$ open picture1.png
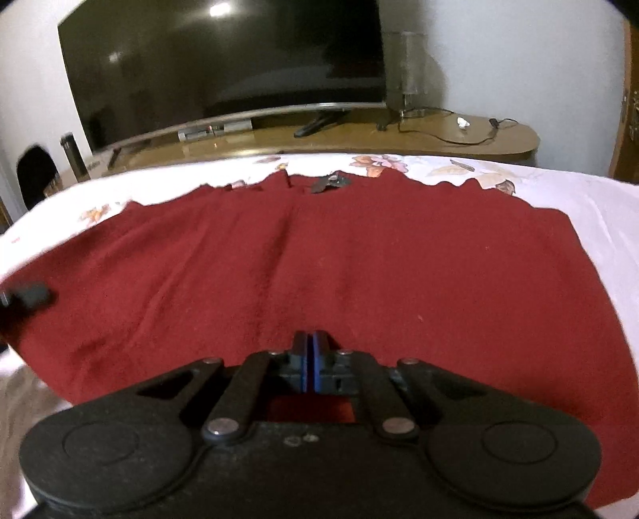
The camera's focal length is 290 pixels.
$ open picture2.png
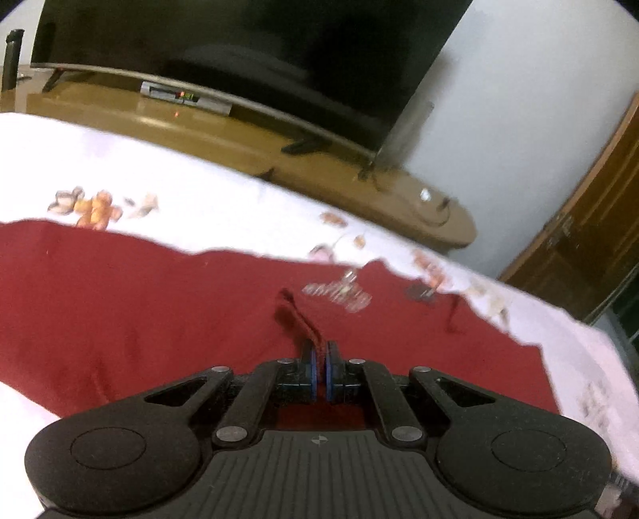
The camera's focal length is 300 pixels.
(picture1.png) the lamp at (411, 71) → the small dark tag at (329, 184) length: 68.3 cm
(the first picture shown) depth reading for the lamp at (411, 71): 68.7 cm
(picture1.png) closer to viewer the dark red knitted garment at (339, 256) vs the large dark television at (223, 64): the dark red knitted garment
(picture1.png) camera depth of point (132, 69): 69.7 cm
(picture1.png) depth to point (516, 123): 75.6 cm
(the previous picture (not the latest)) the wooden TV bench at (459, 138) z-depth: 64.7 cm
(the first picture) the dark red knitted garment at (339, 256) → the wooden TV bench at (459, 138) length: 66.2 cm
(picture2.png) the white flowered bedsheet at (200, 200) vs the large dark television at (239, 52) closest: the white flowered bedsheet
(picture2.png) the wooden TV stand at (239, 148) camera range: 58.0 cm
